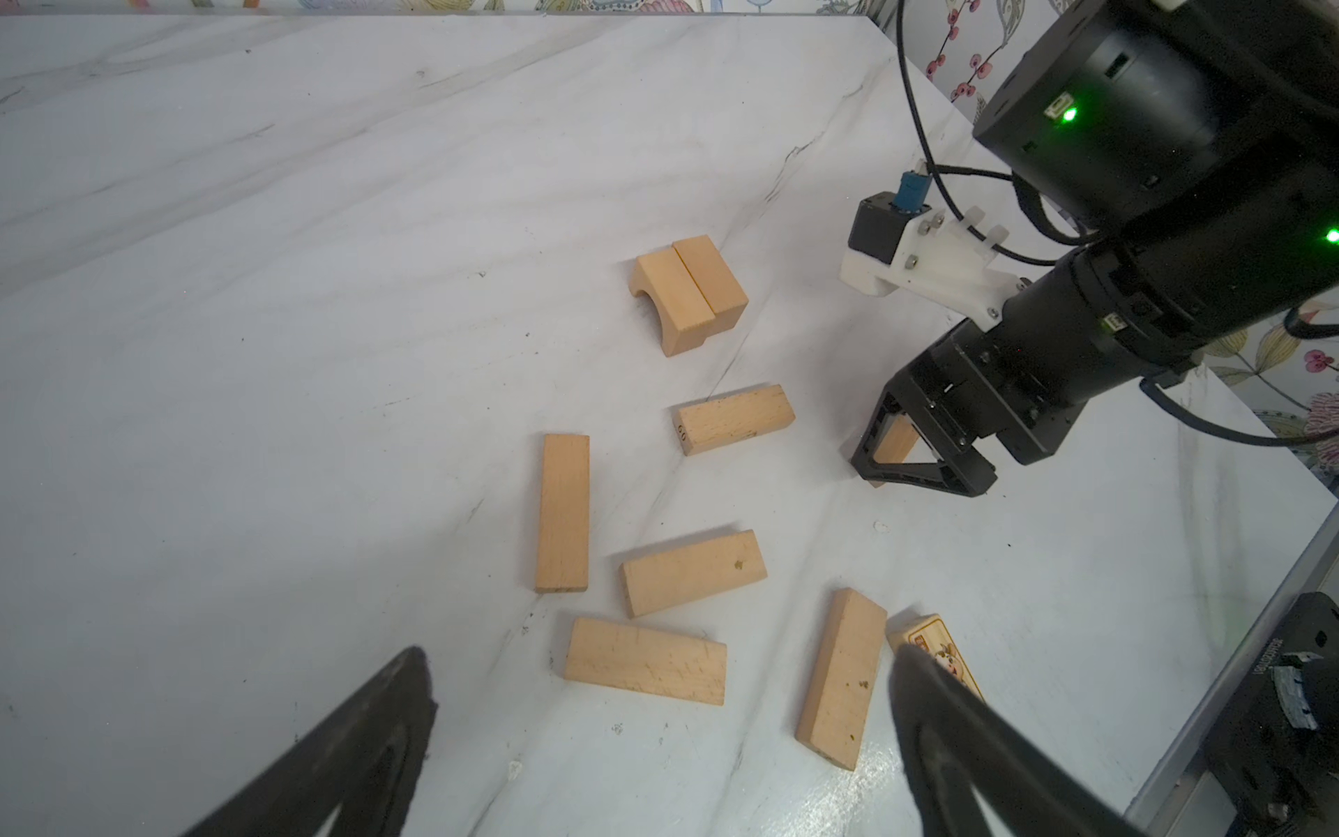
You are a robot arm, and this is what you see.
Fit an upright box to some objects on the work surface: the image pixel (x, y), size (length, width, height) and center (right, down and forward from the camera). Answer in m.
1. wooden arch block: [687, 319], [0.060, 0.032, 0.030], [0.000, -0.070, 0.314] m

